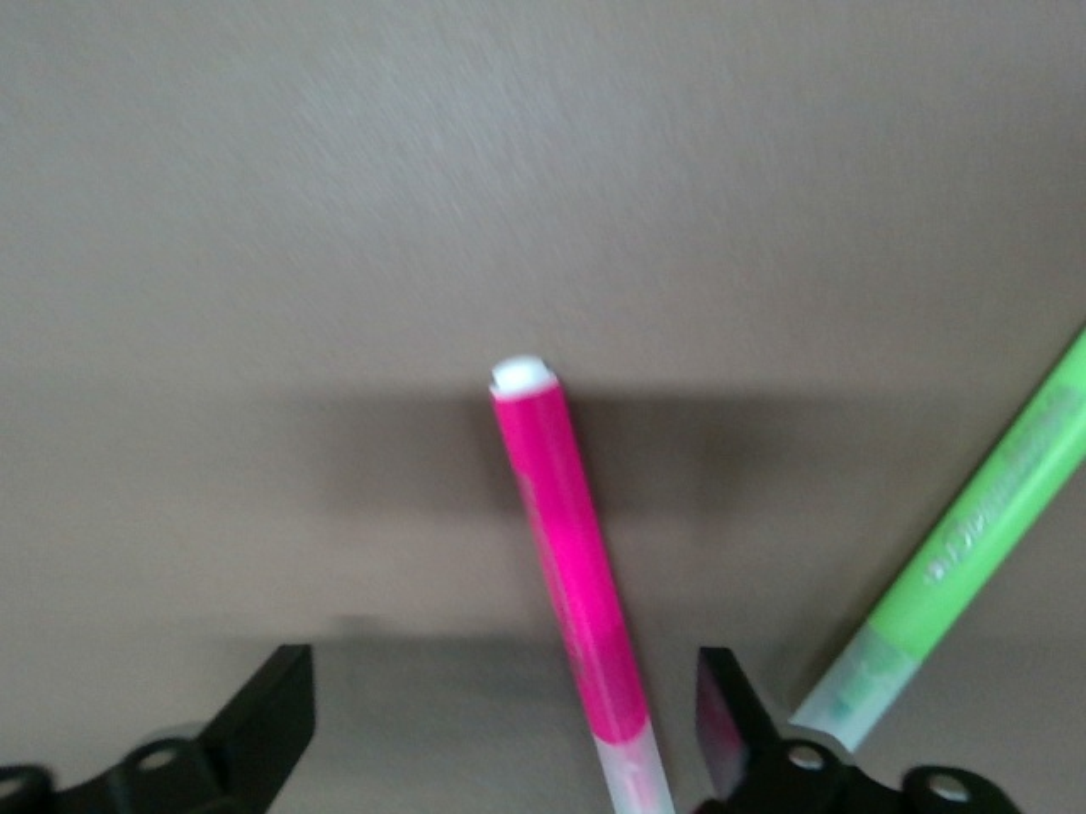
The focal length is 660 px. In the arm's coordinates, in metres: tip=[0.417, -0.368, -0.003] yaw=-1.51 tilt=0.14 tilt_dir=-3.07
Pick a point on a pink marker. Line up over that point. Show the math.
Pink marker: pixel (574, 577)
Where the gripper would land: (507, 662)
Gap right in the image ≈ 0.017 m
Gap up in the image ≈ 0.026 m
Image right, in the arm's axes = (cos(yaw), sin(yaw)) = (cos(-1.51), sin(-1.51)) = (0.061, -0.998)
Image up, in the arm's axes = (-sin(yaw), cos(yaw)) = (0.998, 0.061)
Move = gap right × image right + gap up × image up = 0.017 × (0.061, -0.998) + 0.026 × (0.998, 0.061) = (0.027, -0.015) m
Target = tip + move = (0.417, -0.368) + (0.027, -0.015) = (0.444, -0.383) m
Distance to move = √(0.027² + (-0.015)²) = 0.031 m
Lined up already (within 0.02 m)? 0.031 ≥ 0.02, so no
